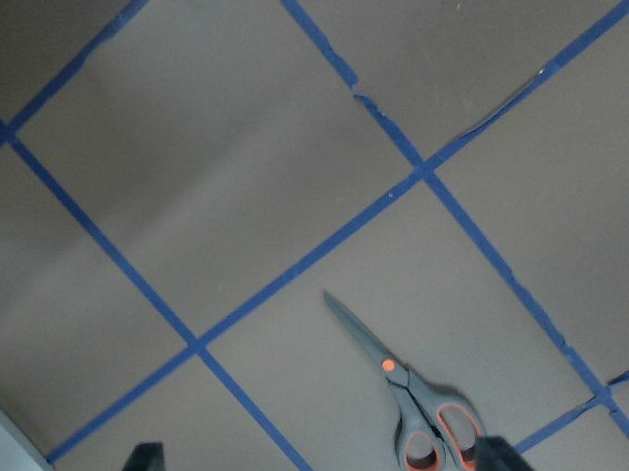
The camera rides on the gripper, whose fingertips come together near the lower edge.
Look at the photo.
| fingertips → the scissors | 27.8 centimeters. |
